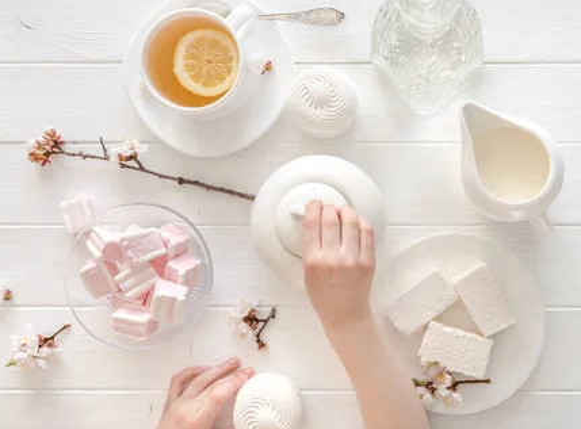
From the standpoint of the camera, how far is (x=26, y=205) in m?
0.95

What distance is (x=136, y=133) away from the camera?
0.94 meters

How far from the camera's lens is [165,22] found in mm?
830

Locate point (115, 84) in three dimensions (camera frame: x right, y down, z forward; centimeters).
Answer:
(-23, -17, 95)

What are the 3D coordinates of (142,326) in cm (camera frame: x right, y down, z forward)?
(-18, 14, 86)

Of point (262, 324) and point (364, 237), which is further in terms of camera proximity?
point (262, 324)

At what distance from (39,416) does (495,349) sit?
597 millimetres

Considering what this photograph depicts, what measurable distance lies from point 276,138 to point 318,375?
0.31m

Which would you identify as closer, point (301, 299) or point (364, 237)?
point (364, 237)

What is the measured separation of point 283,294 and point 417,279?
0.17m

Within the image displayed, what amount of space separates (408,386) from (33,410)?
495 millimetres

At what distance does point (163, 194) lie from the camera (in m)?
0.94

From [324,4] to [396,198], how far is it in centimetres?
26

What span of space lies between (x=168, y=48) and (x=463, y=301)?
1.54ft

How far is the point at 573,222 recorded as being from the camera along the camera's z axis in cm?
91

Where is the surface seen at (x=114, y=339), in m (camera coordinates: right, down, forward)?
(-0.22, 0.16, 0.90)

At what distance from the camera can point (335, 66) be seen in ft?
3.04

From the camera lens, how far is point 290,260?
814 mm

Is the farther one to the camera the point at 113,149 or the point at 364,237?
the point at 113,149

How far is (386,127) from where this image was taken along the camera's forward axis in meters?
0.92

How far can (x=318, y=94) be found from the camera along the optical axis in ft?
2.79
